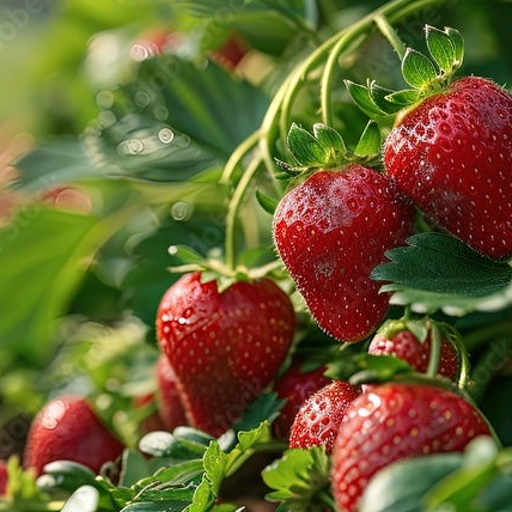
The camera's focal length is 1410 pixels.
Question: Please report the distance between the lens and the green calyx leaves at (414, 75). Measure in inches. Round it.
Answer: 10

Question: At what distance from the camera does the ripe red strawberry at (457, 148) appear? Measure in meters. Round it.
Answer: 0.25

